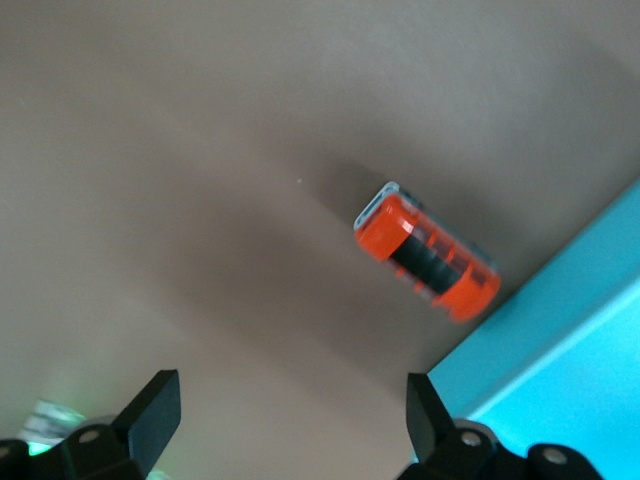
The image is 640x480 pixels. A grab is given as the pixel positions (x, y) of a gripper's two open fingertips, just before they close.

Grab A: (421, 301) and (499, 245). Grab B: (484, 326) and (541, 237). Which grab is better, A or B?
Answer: A

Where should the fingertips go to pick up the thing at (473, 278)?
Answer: [[400, 276], [453, 217]]

